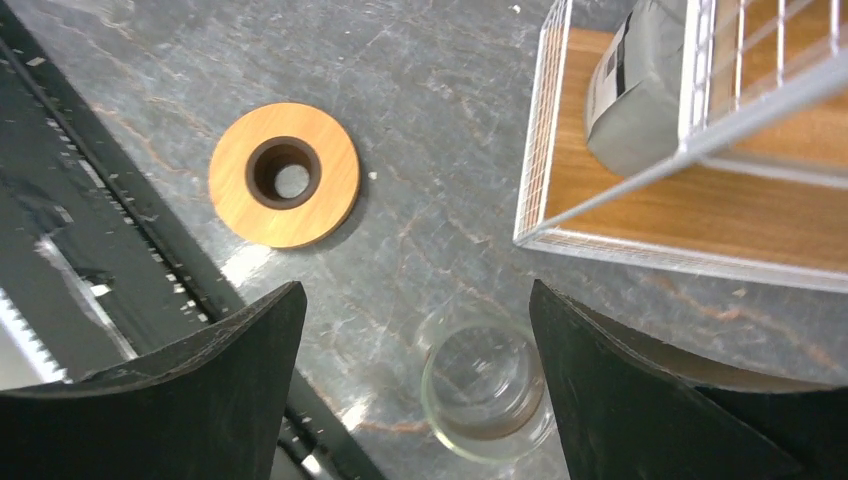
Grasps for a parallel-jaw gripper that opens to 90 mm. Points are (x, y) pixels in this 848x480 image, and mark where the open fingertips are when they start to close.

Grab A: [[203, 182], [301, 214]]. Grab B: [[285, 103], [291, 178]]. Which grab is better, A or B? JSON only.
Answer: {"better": "B", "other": "finger_hits_object"}

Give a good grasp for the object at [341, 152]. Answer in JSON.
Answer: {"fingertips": [[231, 241], [289, 181]]}

